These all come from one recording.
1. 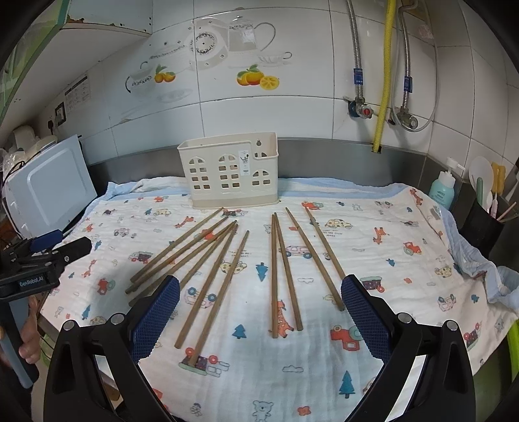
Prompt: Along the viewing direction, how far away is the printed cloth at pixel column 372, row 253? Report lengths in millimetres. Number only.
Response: 292

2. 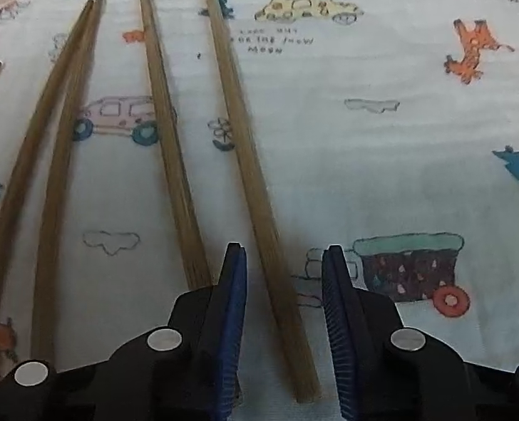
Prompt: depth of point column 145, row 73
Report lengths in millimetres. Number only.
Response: 189

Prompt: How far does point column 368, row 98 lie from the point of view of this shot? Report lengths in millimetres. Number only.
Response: 169

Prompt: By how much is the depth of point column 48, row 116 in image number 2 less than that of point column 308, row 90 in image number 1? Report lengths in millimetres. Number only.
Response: 211

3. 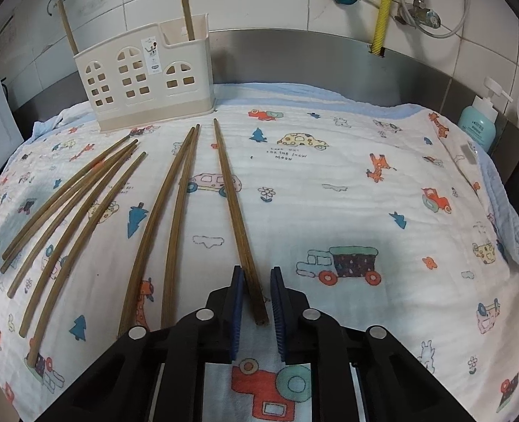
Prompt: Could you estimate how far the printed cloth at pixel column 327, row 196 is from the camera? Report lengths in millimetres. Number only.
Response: 172

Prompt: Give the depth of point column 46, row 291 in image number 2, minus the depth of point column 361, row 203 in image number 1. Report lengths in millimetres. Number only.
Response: -276

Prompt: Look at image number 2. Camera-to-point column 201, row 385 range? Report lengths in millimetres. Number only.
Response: 73

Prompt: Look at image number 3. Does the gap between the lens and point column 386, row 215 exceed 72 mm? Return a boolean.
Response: True

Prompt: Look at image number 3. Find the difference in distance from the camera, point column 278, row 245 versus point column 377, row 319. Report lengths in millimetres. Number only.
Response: 36

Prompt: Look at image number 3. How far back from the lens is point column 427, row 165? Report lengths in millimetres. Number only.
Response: 209

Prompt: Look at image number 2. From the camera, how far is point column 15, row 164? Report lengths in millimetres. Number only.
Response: 163

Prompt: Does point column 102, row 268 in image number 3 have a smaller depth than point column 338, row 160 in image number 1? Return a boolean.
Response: True

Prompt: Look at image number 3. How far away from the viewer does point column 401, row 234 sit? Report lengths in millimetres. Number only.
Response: 147

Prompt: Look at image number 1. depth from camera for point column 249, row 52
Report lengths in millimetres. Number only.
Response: 345

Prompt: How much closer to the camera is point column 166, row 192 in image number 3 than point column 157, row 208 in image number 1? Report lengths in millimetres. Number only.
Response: 269

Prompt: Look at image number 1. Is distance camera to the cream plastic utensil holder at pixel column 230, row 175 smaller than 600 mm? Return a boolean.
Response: True

